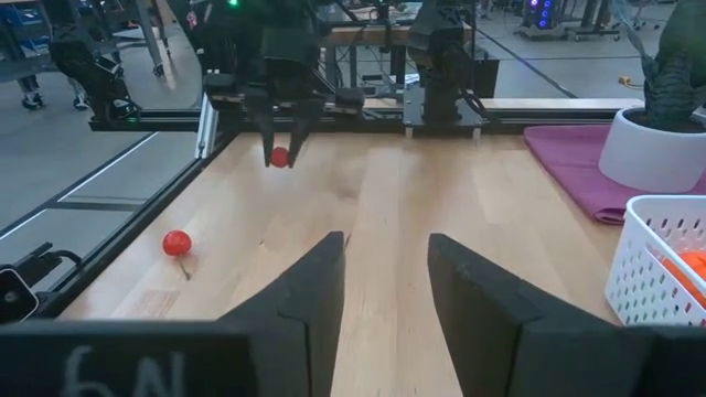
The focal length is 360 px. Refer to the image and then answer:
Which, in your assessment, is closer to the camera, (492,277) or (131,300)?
(492,277)

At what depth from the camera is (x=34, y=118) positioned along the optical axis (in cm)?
333.8

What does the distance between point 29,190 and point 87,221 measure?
2.075 feet

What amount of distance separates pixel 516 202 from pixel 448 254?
363 mm

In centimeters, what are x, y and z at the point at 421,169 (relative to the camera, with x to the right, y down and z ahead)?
(9.6, -3.7, 49.0)

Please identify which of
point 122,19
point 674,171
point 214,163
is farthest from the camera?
point 122,19

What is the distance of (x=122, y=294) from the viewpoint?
31.4 cm

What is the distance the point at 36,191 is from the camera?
6.928ft

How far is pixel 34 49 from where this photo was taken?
3.342m

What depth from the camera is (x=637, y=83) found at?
3131 mm

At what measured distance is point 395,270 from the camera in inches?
12.89

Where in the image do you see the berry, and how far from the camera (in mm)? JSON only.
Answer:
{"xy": [280, 157], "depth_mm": 419}

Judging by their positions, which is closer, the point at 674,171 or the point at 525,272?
the point at 525,272

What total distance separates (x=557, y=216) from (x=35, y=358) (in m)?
0.432

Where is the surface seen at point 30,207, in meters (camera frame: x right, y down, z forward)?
(-1.786, 0.065, 1.969)

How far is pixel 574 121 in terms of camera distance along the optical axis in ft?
1.846

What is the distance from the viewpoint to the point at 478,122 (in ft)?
1.846

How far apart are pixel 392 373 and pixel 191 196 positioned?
33.4 cm
